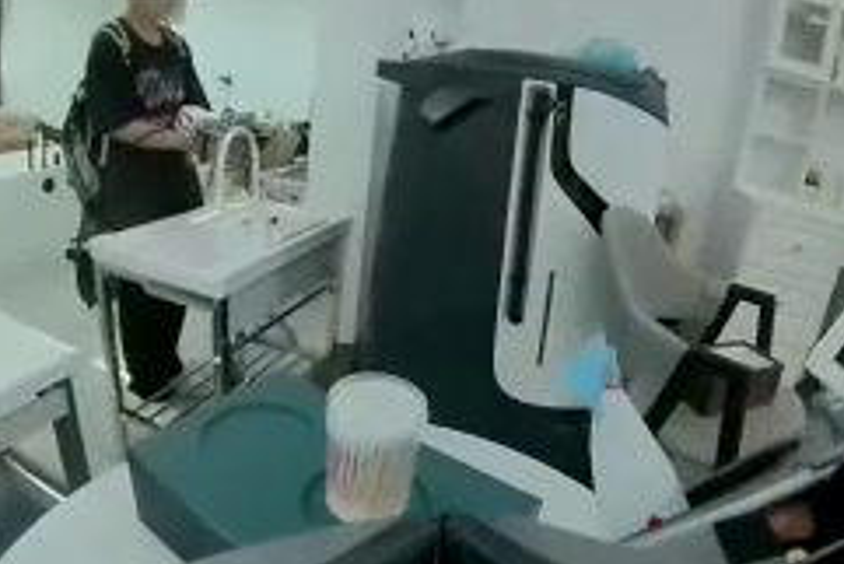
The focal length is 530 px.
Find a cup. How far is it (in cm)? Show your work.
Position in the image: (365, 443)
Opposite edges: (327, 446), (418, 446)
Size in pixels = 418 − 327 = 91 px
True size ≈ 5.2 cm
Distance from the camera = focal length × true size ÷ size in pixels = 530 × 5.2 ÷ 91 = 30.3 cm
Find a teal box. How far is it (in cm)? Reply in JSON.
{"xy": [225, 464], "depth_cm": 33.3}
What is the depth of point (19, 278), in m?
2.831
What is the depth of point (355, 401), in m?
0.301
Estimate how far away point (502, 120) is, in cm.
120.1
